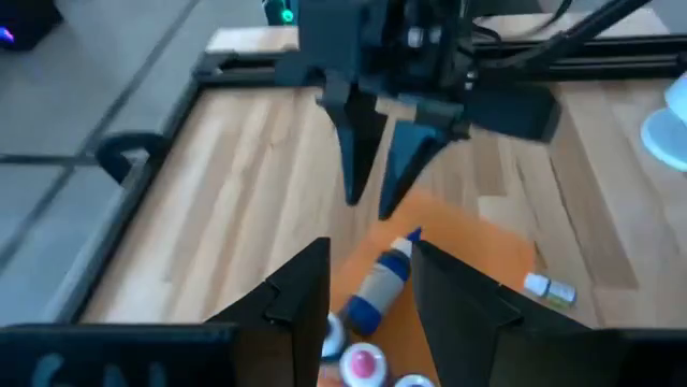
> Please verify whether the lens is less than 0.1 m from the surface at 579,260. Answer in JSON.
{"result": false}
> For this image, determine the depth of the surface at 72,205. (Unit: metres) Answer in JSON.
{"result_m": 1.556}
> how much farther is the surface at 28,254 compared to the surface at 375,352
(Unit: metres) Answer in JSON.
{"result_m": 1.205}
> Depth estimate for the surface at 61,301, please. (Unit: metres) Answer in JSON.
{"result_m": 0.352}
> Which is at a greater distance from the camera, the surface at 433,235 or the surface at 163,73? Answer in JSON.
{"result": "surface at 163,73"}
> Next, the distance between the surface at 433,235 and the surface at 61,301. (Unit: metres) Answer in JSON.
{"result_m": 0.390}
